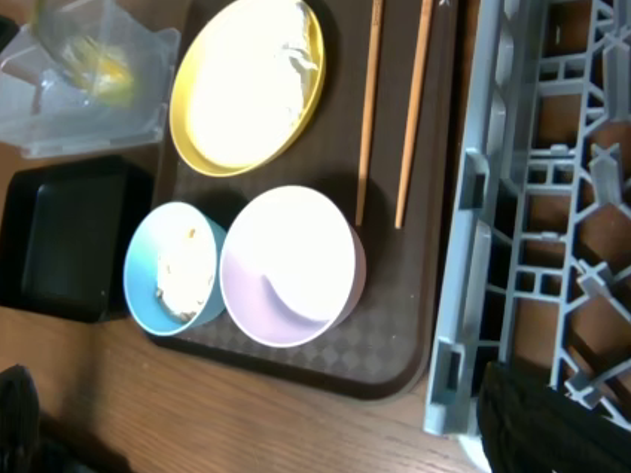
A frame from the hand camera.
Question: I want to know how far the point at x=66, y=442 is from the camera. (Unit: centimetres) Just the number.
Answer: 52.4

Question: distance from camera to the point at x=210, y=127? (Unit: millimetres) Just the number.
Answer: 482

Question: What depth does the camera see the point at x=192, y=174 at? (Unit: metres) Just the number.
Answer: 0.487

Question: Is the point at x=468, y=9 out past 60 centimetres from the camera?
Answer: No.

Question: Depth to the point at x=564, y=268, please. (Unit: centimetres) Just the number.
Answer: 29.8

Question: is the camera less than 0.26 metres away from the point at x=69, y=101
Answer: No.

